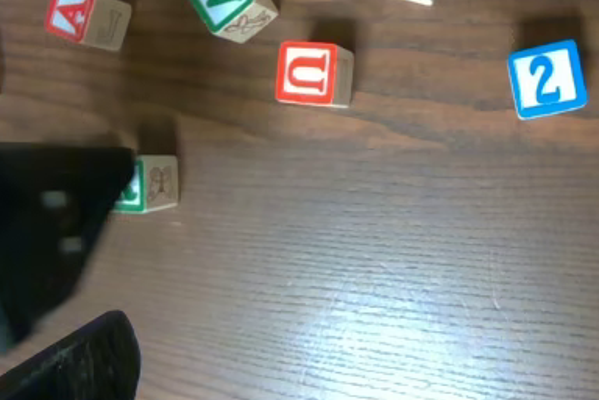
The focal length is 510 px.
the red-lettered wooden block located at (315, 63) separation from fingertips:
17.4 cm
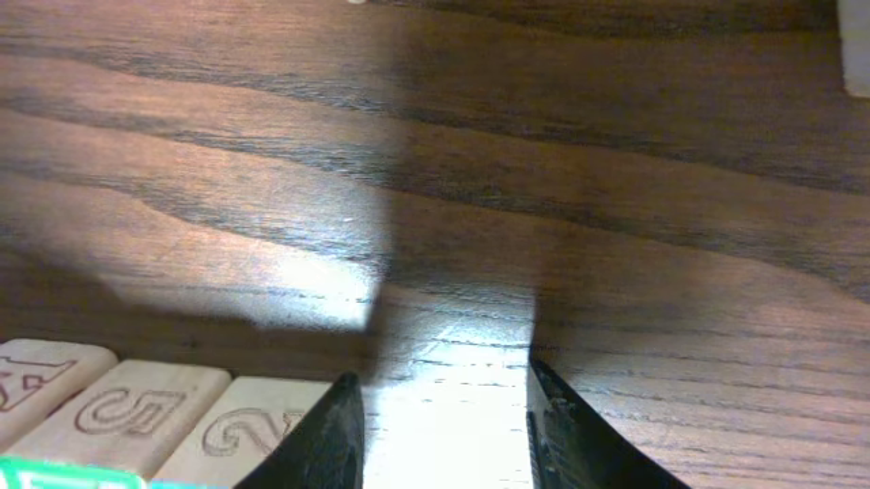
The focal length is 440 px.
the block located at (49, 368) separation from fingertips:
8.8 cm
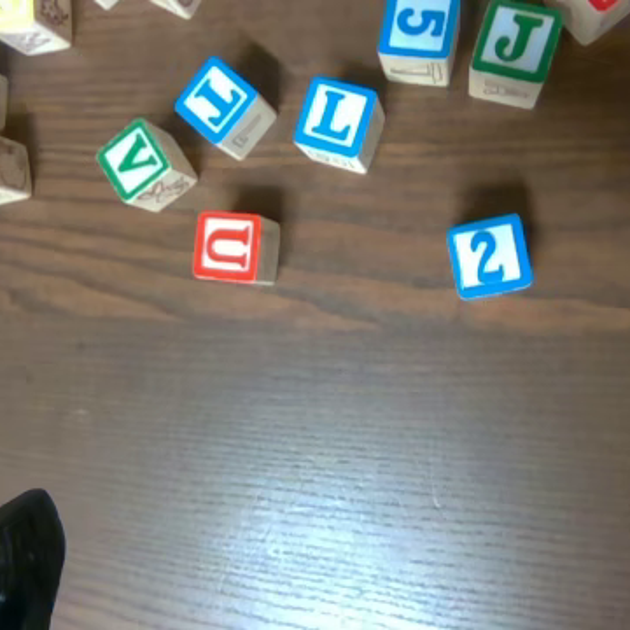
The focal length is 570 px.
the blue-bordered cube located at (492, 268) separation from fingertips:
15.8 cm
